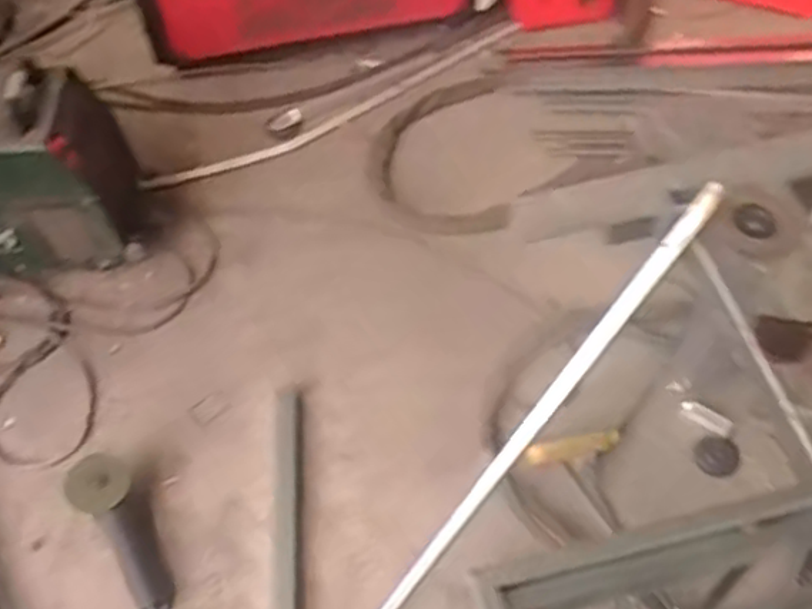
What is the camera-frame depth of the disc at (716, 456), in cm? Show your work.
Opposite edges: (692, 455), (740, 455)
Real size across the line of sight ≈ 9.3 cm
Apparent size = 740 - 692 = 48 px
Focal length ≈ 820 px
Depth = focal length · real size / apparent size = 820 · 9.3 / 48 = 158.9 cm
